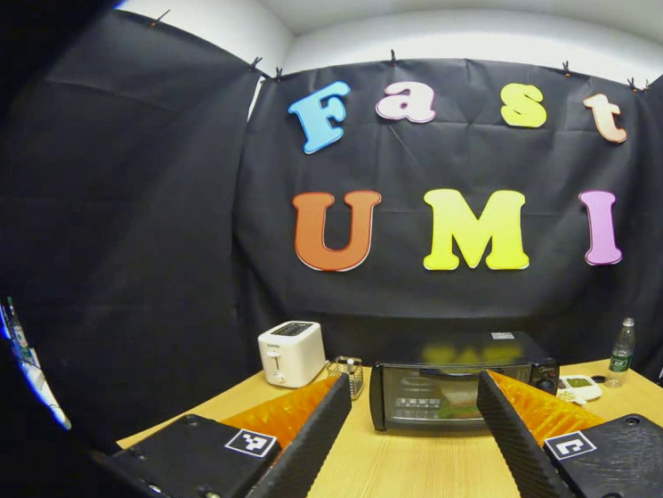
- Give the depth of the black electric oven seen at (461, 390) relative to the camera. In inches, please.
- Around 14.8in.
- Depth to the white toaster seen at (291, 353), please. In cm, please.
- Roughly 62.8cm.
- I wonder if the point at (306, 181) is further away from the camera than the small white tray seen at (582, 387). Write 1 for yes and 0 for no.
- 1
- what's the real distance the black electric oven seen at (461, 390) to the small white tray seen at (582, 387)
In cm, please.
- They're about 37.5cm apart.
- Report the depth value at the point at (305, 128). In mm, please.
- Depth: 1038mm.
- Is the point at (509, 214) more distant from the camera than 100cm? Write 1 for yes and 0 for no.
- 0
